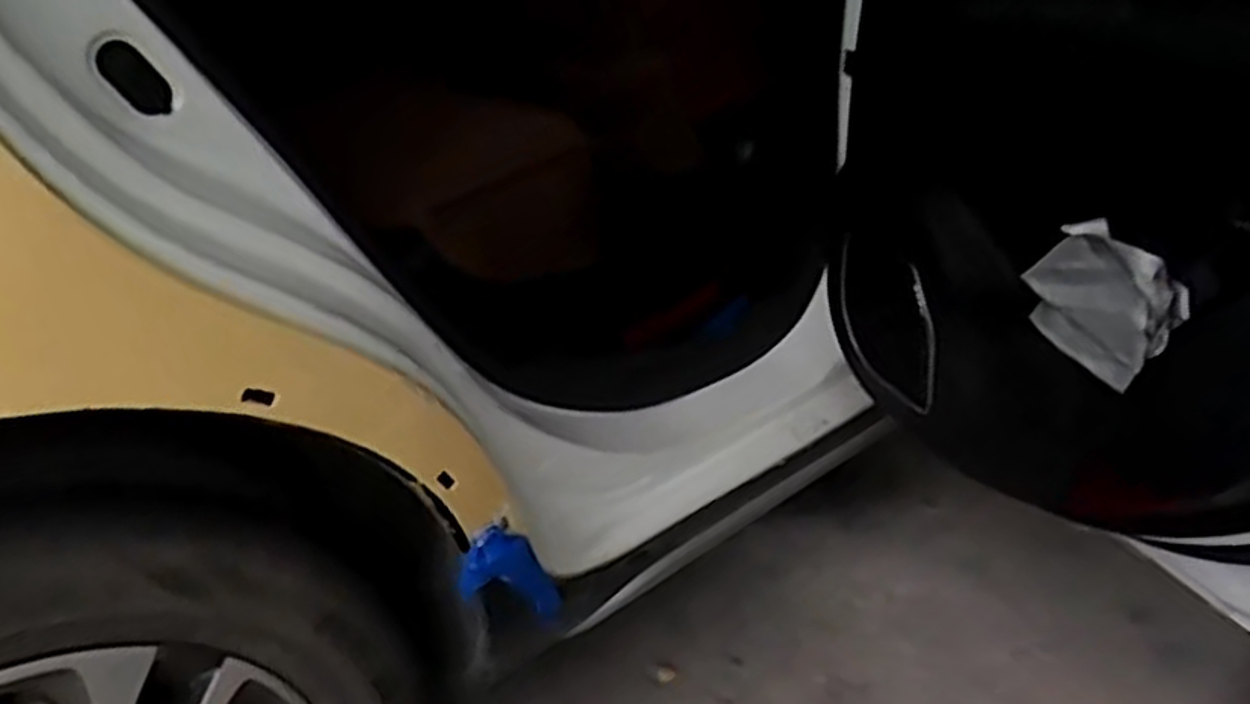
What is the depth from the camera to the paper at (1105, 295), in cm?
67.0
